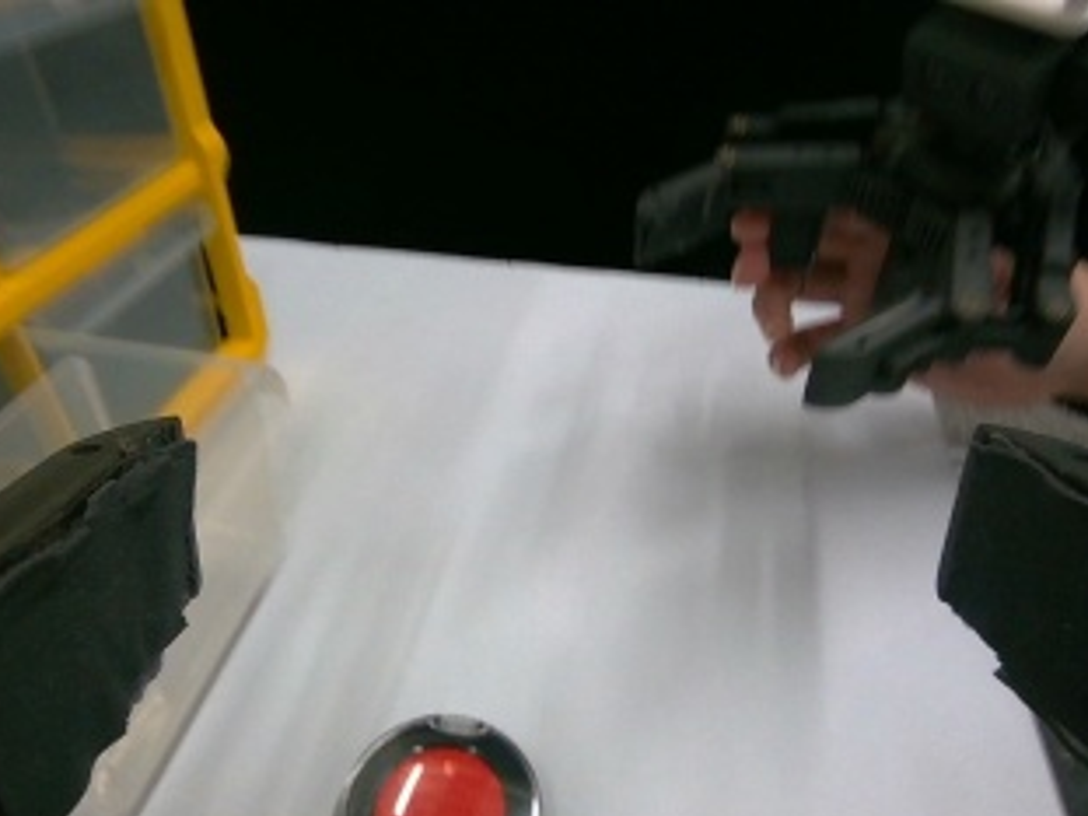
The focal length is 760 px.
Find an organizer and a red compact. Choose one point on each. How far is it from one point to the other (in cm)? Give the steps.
Organizer: pixel (8, 299), depth ≈ 25.7 cm
Red compact: pixel (442, 786), depth ≈ 23.4 cm
Difference in the image plane ≈ 21.5 cm
Depth difference = 25.7 − 23.4 = 2.3 cm
Straight-line distance = √(difference in the image plane² + depth difference²) = √(21.5² + 2.3²) = 21.6 cm
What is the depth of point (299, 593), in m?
0.304
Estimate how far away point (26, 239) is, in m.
0.268
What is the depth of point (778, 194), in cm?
26.7
